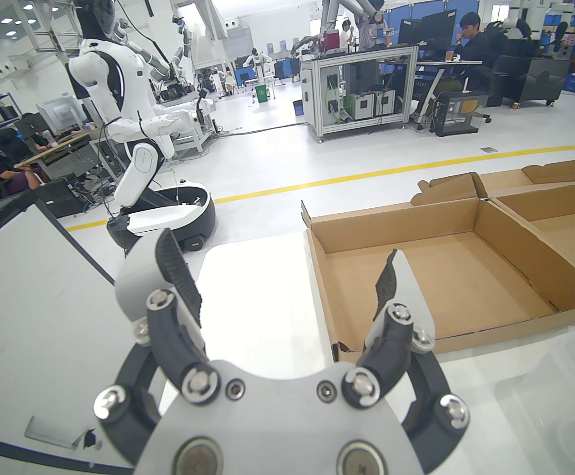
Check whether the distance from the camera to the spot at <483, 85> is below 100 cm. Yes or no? No.
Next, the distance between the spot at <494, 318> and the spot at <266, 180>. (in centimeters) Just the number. 223
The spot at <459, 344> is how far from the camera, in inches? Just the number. 9
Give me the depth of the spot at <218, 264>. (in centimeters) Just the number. 45
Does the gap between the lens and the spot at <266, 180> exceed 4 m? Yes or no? No.
